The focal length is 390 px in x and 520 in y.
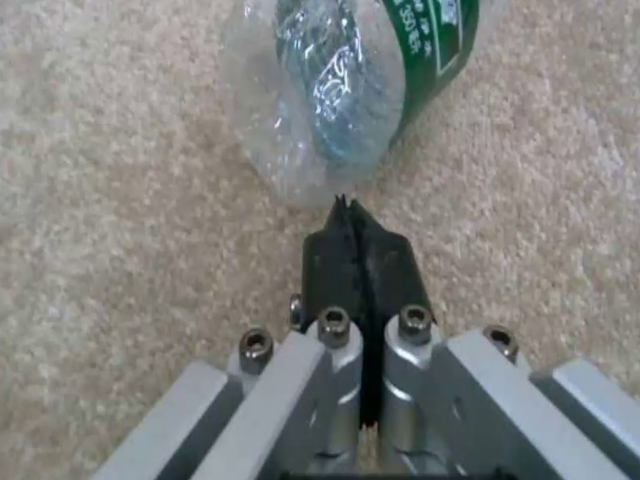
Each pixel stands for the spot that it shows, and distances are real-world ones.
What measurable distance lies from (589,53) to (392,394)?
20.4 centimetres

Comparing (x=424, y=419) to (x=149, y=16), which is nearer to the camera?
(x=424, y=419)

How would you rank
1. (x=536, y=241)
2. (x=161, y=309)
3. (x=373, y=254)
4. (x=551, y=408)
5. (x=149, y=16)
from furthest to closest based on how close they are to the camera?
(x=149, y=16) → (x=536, y=241) → (x=161, y=309) → (x=373, y=254) → (x=551, y=408)

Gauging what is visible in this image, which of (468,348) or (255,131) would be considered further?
(255,131)

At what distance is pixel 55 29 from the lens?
184mm

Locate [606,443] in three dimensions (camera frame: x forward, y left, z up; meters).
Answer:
(0.066, -0.048, -0.026)

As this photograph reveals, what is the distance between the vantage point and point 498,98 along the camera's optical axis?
191mm

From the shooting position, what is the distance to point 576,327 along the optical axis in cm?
14.4

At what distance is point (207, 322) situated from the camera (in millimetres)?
133

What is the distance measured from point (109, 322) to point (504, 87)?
19.3 centimetres

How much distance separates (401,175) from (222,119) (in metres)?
0.081

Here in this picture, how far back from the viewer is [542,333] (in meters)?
0.142

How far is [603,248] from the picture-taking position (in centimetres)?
15.9

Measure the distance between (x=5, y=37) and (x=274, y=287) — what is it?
163 millimetres

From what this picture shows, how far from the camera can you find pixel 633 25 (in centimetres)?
22.2

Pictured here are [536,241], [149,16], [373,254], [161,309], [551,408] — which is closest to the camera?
[551,408]

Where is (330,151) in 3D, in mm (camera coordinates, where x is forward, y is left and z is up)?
(119, -3, 20)

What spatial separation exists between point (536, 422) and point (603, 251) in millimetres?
125

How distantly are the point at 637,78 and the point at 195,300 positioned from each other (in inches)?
9.31

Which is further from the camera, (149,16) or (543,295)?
(149,16)

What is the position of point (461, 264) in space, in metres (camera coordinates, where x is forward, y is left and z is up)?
(0.151, -0.055, -0.007)

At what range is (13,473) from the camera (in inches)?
4.34

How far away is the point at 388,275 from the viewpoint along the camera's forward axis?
4.17 inches
